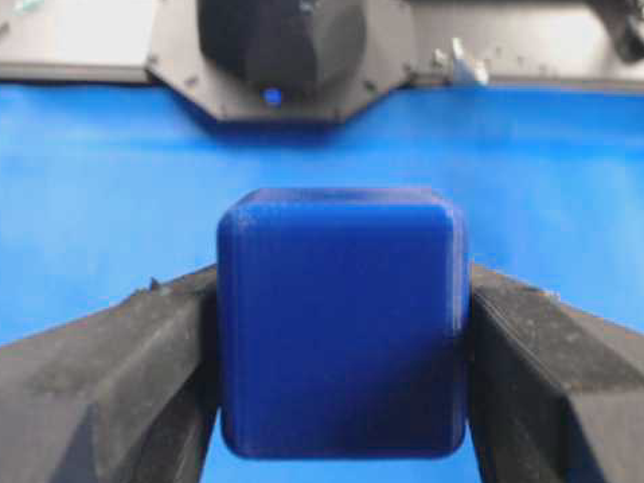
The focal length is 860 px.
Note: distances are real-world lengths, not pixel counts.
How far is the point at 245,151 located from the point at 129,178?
0.08 meters

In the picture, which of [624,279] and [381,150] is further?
[381,150]

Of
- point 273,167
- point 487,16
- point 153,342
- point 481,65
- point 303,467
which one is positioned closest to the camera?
point 153,342

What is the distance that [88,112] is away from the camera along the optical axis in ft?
1.99

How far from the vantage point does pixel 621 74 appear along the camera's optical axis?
673 millimetres

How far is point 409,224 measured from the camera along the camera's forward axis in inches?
5.03

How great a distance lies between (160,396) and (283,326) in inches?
0.91

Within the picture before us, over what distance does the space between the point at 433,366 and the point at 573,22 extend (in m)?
0.65

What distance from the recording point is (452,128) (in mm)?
611

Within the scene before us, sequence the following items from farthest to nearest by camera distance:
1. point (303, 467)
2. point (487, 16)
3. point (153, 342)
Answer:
point (487, 16), point (303, 467), point (153, 342)

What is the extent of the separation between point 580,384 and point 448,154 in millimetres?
515

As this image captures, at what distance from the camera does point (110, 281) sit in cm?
51.5

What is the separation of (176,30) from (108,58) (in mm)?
62

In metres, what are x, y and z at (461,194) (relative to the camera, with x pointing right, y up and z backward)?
(0.094, 0.032, -0.576)

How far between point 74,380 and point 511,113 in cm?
55.1

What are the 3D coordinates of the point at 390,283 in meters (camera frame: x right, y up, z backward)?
(0.010, -0.006, -0.129)

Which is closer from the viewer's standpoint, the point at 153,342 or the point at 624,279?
the point at 153,342

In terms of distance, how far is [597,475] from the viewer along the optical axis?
0.08 m

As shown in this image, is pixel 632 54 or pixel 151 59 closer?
pixel 151 59

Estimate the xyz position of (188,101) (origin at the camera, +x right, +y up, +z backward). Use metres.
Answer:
(-0.094, 0.099, -0.609)

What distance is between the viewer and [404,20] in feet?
2.17

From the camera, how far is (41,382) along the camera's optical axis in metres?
0.10

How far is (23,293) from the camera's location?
506 mm
